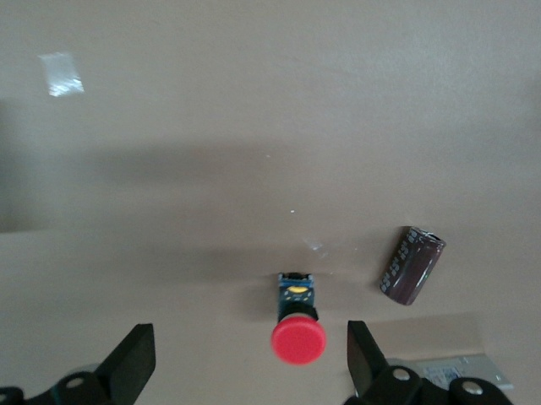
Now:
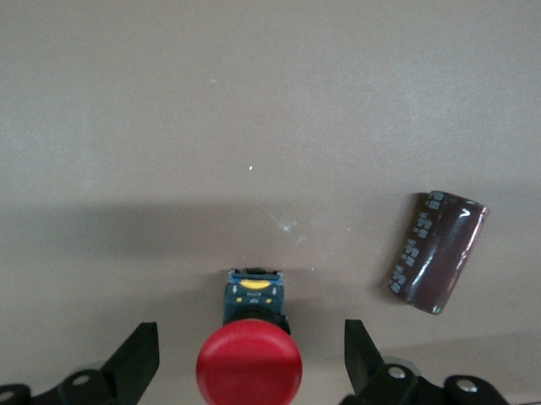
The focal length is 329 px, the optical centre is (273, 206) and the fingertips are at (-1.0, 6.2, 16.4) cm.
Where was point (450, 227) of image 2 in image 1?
[419, 255]
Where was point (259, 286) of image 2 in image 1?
[300, 291]
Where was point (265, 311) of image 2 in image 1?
[304, 306]
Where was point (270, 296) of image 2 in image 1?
[306, 296]
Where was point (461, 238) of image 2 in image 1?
[425, 262]
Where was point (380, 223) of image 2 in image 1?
[377, 245]
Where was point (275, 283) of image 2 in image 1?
[308, 287]
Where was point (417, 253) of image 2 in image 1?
[398, 268]
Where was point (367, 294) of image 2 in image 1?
[366, 289]
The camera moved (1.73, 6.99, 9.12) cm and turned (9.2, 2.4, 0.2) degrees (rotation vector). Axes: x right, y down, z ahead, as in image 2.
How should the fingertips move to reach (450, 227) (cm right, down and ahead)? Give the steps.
In image 1: (419, 255)
Lens distortion: small
With the camera's turn undone = (419, 255) rotated by (-9.2, -2.4, -0.2) degrees = (408, 309)
Disparity in y = 309 - 227 = 82 px
Pixels from centre = 309 - 206 = 103 px
Depth = (focal length * move down - pixels from centre * move ahead) / disparity = (329 * 6.99 - 103 * 9.12) / 82 = (2299.71 - 939.36) / 82 = 1360.35 / 82 = 16.6 cm
Right of the camera: about 9.1 cm
Down from the camera: about 1.1 cm
Offset = (right, down, depth) - fingertips = (9.1, 1.1, 16.6) - (-1.0, 6.2, 16.4) = (10.1, -5.1, 0.2) cm
Between the fingers? no
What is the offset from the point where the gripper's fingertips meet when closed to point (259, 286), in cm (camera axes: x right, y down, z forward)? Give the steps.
In image 1: (300, 291)
Lens distortion: small
With the camera's turn undone = (300, 291) rotated by (-9.2, -2.4, -0.2) degrees = (288, 350)
Disparity in y = 350 - 286 = 64 px
Pixels from centre = 350 - 206 = 144 px
Depth = (focal length * move down - pixels from centre * move ahead) / disparity = (329 * 6.99 - 144 * 9.12) / 64 = (2299.71 - 1313.28) / 64 = 986.43 / 64 = 15.4 cm
Right of the camera = (x - centre x) * depth / focal length = (259 - 273) * 15.4 / 329 = -0.7 cm
Down from the camera = (y - centre y) * depth / focal length = (286 - 206) * 15.4 / 329 = 3.7 cm
Offset = (right, down, depth) - fingertips = (-0.7, 3.7, 15.4) - (-1.0, 6.2, 16.4) = (0.3, -2.5, -1.0) cm
Between the fingers? no
